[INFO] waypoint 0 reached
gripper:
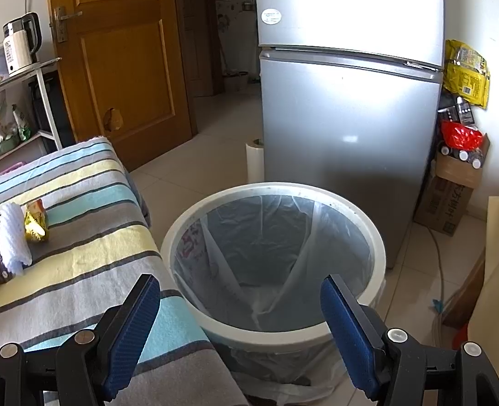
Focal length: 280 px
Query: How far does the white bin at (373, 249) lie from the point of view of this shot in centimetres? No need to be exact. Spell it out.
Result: twenty-eight centimetres
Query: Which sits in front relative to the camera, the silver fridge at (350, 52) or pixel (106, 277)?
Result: pixel (106, 277)
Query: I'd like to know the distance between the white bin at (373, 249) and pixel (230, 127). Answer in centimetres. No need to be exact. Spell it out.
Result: one hundred eighty-five centimetres
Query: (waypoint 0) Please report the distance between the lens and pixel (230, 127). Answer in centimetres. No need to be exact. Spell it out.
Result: two hundred one centimetres
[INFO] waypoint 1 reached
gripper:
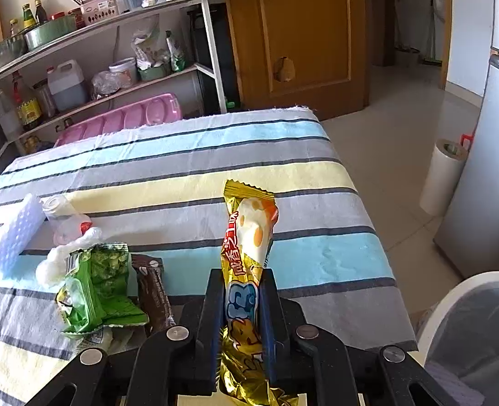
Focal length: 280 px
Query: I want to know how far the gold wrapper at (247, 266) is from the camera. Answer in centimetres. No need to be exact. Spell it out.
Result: eleven centimetres
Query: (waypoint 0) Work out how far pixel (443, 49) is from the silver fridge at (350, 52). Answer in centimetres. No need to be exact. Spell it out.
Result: twenty-two centimetres
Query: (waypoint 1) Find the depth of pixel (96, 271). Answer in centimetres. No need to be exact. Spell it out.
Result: seventeen centimetres
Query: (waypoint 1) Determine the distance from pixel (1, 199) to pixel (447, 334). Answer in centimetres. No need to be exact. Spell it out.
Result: sixty-seven centimetres
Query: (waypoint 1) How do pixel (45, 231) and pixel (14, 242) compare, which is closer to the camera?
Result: pixel (14, 242)
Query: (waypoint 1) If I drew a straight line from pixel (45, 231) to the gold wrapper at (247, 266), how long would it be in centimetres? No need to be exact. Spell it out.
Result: twenty-seven centimetres
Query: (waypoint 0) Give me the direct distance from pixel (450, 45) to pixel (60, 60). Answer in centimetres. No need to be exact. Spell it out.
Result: one hundred fifty-seven centimetres
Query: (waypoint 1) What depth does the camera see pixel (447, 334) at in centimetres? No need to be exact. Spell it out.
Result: twenty-five centimetres
